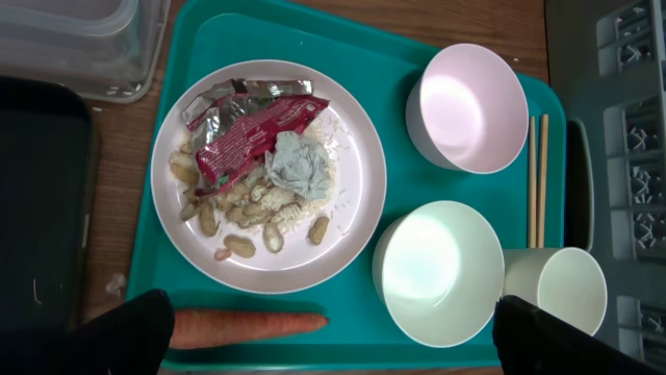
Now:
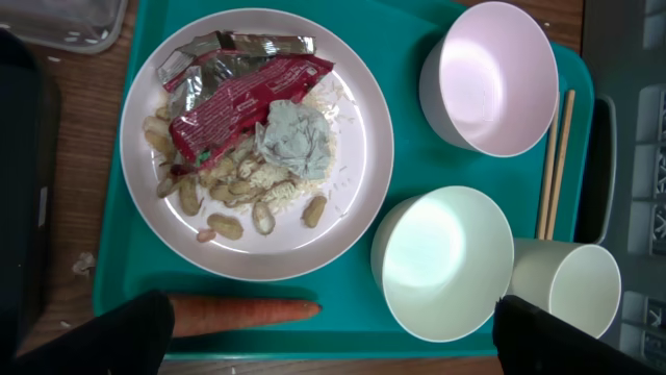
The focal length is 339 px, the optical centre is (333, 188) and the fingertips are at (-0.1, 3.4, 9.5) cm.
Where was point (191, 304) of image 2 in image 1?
[211, 316]
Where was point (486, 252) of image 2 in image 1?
[477, 262]
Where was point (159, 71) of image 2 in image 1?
[183, 114]
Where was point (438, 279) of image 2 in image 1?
[435, 291]
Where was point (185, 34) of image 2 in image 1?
[206, 83]
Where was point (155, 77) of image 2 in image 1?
[180, 119]
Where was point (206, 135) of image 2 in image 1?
[225, 161]
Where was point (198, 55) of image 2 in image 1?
[216, 99]
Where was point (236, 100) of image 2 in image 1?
[249, 133]
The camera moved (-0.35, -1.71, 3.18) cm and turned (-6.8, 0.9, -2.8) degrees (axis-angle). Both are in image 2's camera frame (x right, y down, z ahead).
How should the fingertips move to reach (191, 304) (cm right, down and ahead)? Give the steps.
In image 1: (211, 316)
Lens distortion: small
Corrected for the turn = (211, 316) rotated by (6.8, -0.9, 2.8) degrees = (204, 266)
Shift in y = 266 - 304 = -38 px
Pixels from centre = 266 - 188 = 78 px
Depth = (focal length · move down - pixels from centre · move ahead) / shift = (339 · (-1.71) - 78 · 3.18) / (-38) = (-579.69 - 248.04) / (-38) = -827.73 / (-38) = 21.8 cm
Right of the camera = (x - centre x) · depth / focal length = (191 - 333) · 21.8 / 339 = -9.1 cm
Down from the camera = (y - centre y) · depth / focal length = (304 - 188) · 21.8 / 339 = 7.5 cm
Offset = (right, down, depth) - fingertips = (-9.1, 7.5, 21.8) - (-0.1, 3.4, 9.5) = (-9.0, 4.1, 12.3) cm
Would the fingertips close on that exact spot? no
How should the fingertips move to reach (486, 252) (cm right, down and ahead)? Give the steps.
In image 1: (477, 262)
Lens distortion: small
Corrected for the turn = (477, 262) rotated by (6.8, -0.9, 2.8) degrees = (465, 227)
Shift in y = 227 - 252 = -25 px
Pixels from centre = 227 - 188 = 39 px
Depth = (focal length · move down - pixels from centre · move ahead) / shift = (339 · (-1.71) - 39 · 3.18) / (-25) = (-579.69 - 124.02) / (-25) = -703.71 / (-25) = 28.1 cm
Right of the camera = (x - centre x) · depth / focal length = (486 - 333) · 28.1 / 339 = 12.7 cm
Down from the camera = (y - centre y) · depth / focal length = (252 - 188) · 28.1 / 339 = 5.3 cm
Offset = (right, down, depth) - fingertips = (12.7, 5.3, 28.1) - (-0.1, 3.4, 9.5) = (12.8, 1.9, 18.6) cm
Would the fingertips close on that exact spot? no
